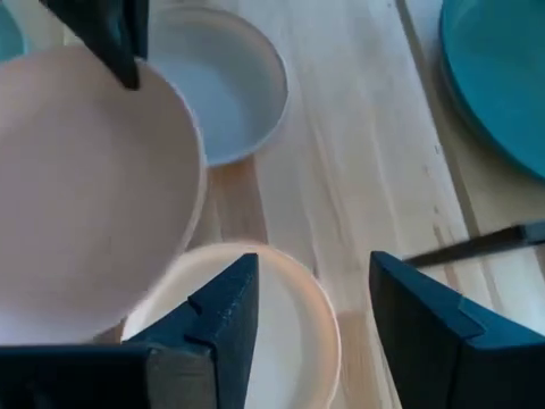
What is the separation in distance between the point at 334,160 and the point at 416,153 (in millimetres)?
98

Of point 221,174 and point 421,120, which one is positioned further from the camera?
point 421,120

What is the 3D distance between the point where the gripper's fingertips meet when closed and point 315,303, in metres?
0.253

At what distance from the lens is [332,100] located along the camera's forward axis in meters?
0.414

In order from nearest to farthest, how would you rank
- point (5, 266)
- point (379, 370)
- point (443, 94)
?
point (5, 266)
point (443, 94)
point (379, 370)

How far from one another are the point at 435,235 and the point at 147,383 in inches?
15.72

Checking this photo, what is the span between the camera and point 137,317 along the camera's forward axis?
317mm

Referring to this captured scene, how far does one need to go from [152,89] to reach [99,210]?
87 millimetres

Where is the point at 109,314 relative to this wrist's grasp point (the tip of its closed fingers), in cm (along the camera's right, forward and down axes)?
(-10.4, 9.8, 4.2)

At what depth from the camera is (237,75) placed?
0.403 metres

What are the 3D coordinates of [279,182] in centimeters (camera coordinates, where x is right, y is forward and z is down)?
(0.8, 37.8, -2.3)

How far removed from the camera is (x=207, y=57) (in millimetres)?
403

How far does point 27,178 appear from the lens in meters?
0.247

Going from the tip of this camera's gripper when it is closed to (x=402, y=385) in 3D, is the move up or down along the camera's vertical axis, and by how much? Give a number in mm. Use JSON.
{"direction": "down", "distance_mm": 23}

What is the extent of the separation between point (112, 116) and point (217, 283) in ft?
0.707

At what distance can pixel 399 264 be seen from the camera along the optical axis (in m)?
0.093

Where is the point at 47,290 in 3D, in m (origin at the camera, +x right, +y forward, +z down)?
(-0.136, 0.224, 0.052)

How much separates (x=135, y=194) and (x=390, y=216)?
0.258 m

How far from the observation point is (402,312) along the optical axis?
0.266 feet

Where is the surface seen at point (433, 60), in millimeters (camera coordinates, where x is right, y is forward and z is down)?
(117, 263, -104)

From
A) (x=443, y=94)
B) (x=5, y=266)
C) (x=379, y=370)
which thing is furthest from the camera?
(x=379, y=370)

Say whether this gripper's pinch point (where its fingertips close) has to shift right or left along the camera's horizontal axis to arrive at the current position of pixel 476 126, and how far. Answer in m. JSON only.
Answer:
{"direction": "right", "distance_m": 0.115}

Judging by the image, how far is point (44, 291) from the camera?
0.224 metres

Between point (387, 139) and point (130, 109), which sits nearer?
point (130, 109)

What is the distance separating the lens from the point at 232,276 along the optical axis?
85 millimetres

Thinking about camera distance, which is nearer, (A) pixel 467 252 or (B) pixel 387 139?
(A) pixel 467 252

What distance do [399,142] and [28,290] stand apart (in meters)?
0.367
